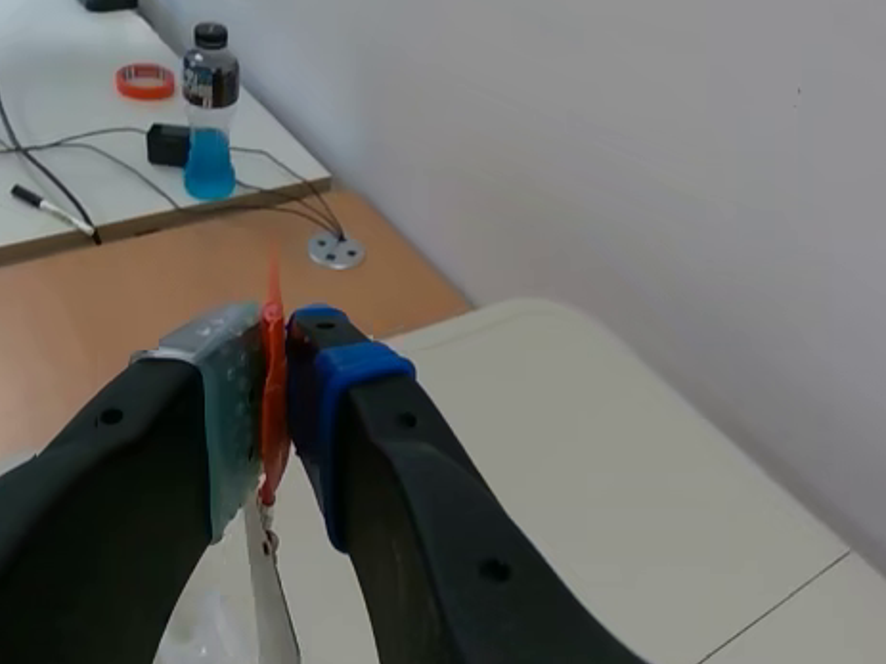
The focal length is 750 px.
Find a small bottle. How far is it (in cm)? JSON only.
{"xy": [213, 69], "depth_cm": 89.0}
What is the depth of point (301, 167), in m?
1.099
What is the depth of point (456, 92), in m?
0.848
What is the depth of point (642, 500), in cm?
46.4
